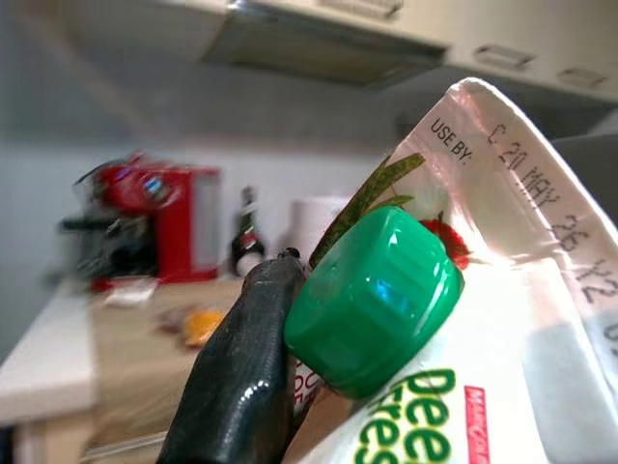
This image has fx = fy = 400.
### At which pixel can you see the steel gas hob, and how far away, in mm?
I can't answer that: there isn't a steel gas hob in the photo.

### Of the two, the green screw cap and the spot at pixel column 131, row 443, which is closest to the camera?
Looks like the green screw cap.

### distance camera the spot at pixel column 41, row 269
It's about 906 mm away.

